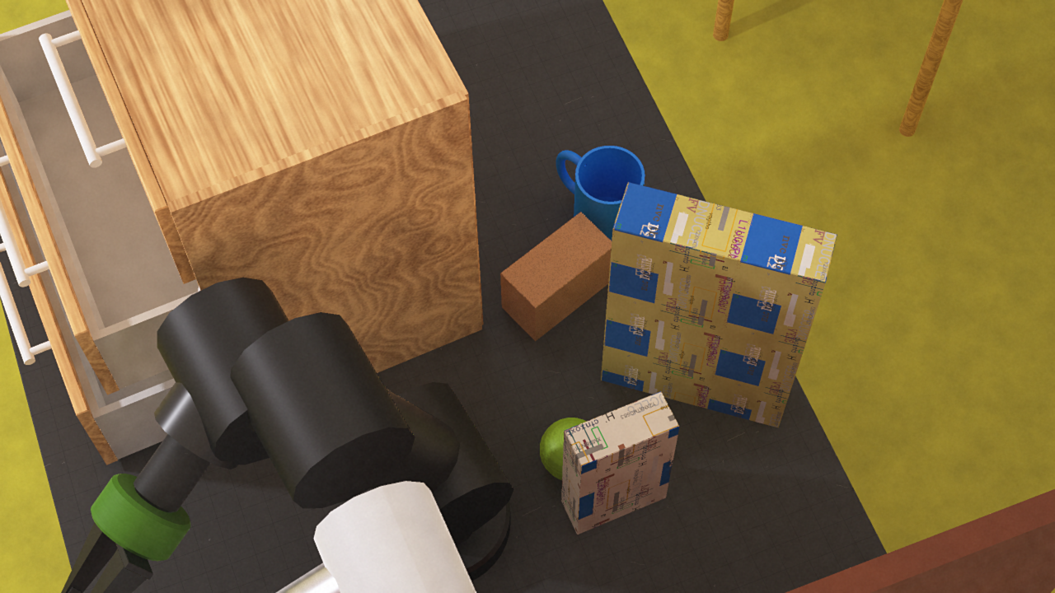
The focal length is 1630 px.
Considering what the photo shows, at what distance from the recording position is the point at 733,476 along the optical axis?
164.5 cm

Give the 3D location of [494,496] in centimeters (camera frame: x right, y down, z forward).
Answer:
(-2.9, 18.1, 146.8)

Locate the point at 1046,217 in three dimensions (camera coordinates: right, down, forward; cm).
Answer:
(88.7, -13.6, 277.9)

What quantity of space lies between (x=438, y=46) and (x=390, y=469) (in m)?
0.363

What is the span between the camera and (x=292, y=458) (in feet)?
4.011

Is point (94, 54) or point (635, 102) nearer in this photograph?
point (94, 54)

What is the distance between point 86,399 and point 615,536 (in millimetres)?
532

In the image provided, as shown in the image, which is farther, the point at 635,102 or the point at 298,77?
the point at 635,102

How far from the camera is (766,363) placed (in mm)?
1555

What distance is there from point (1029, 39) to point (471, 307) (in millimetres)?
1678

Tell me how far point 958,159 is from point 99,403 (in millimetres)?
1744

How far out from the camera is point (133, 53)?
1.378 meters

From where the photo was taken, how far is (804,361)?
265.2cm

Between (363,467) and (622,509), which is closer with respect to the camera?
(363,467)

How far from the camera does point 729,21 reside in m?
2.912

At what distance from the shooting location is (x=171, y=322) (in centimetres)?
131.3

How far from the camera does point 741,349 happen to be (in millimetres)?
1545

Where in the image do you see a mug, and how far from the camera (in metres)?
(601, 182), 1.771 metres
